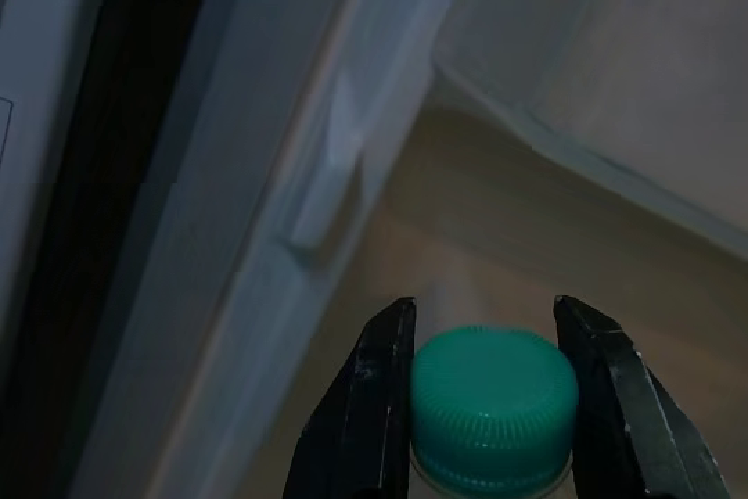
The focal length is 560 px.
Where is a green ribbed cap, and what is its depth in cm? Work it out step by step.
Location: (493, 388)
Edges: (413, 415), (574, 415)
Apparent span = 574 - 413 = 161 px
Physical span ~ 2.4 cm
Distance = focal length * physical span / apparent span = 560 * 2.4 / 161 = 8.3 cm
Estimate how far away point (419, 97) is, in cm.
12.7
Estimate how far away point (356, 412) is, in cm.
7.6
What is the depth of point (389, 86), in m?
0.124
